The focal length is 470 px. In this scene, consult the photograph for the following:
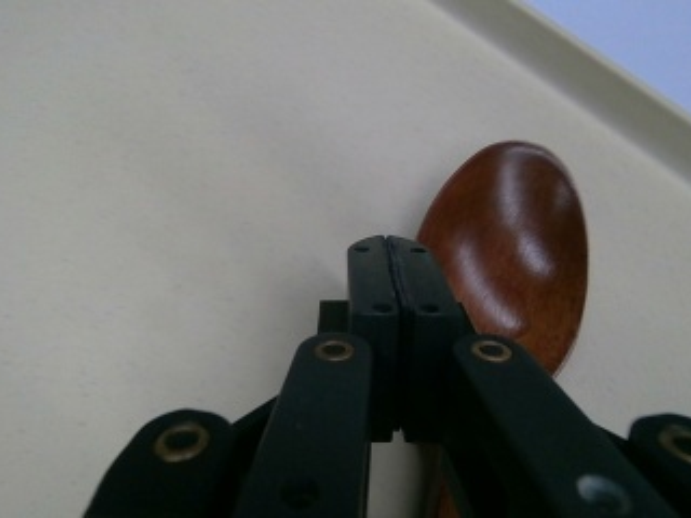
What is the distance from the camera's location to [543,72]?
151 millimetres

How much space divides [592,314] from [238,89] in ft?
0.393

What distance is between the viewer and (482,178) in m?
0.104

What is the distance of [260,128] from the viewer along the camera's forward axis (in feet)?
0.452

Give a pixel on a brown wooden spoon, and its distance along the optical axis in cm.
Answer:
[515,249], 9.8 cm

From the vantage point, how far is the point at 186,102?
0.457ft

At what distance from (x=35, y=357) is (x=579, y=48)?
0.567 ft

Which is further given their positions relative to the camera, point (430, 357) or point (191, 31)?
point (191, 31)

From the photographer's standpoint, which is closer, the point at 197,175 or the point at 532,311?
the point at 532,311

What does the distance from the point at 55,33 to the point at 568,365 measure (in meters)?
0.179

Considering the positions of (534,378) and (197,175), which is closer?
(534,378)

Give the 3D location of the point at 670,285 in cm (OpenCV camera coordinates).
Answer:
(8.9, 0.7, 12.8)

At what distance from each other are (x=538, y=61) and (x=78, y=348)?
0.157m

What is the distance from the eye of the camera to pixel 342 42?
0.153 metres

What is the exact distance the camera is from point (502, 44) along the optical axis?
0.506 feet

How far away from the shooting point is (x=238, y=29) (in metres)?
0.152

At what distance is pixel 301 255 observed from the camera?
0.123 meters

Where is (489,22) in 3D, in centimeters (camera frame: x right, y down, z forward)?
(4.7, -7.8, 15.4)
